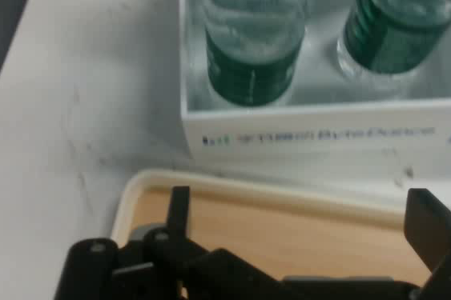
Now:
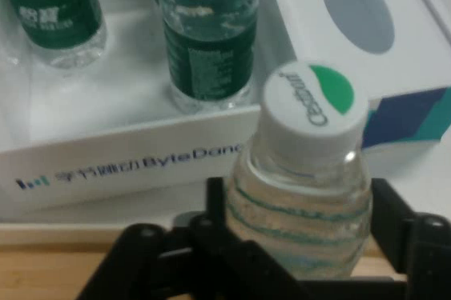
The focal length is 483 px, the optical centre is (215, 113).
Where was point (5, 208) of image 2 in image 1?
[176, 152]
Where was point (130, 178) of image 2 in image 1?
[301, 145]
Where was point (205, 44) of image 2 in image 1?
[410, 27]
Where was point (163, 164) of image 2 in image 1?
[336, 137]
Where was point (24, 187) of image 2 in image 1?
[206, 143]
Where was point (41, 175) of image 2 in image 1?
[225, 136]
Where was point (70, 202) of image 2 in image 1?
[238, 157]
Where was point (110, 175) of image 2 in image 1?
[284, 141]
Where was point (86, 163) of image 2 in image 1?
[268, 131]
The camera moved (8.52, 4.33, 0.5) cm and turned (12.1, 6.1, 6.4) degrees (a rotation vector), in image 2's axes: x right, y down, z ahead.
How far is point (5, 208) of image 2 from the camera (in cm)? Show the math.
Match in image 1: (176, 152)
Lens distortion: small
Corrected for the turn = (176, 152) rotated by (-12.1, -6.1, -6.4) degrees = (132, 267)
Parallax in x = 132 − 5 = 127 px
Pixels from centre = 132 − 215 = -83 px
Depth = (focal length × move right − pixels from centre × move ahead) ÷ parallax = (483 × 8.52 − (-83) × 0.5) ÷ 127 = (4115.16 − (-41.5)) ÷ 127 = 4156.66 ÷ 127 = 32.7 cm
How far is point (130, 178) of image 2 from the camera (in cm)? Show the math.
Match in image 1: (301, 145)
Lens distortion: small
Corrected for the turn = (301, 145) rotated by (-12.1, -6.1, -6.4) degrees = (260, 242)
Parallax in x = 260 − 130 = 130 px
Pixels from centre = 260 − 215 = 45 px
Depth = (focal length × move right − pixels from centre × move ahead) ÷ parallax = (483 × 8.52 − 45 × 0.5) ÷ 130 = (4115.16 − 22.5) ÷ 130 = 4092.66 ÷ 130 = 31.5 cm
